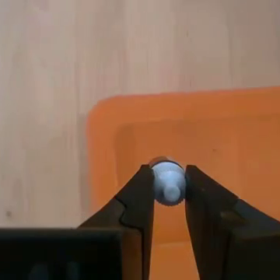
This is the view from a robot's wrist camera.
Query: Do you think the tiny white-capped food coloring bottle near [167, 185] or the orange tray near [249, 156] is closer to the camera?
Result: the tiny white-capped food coloring bottle
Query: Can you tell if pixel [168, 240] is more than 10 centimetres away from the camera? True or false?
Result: true
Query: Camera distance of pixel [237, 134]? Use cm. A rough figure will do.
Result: 22 centimetres
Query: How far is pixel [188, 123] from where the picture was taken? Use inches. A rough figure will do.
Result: 9 inches
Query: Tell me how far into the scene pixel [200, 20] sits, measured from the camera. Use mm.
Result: 230 millimetres
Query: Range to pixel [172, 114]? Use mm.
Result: 225 millimetres
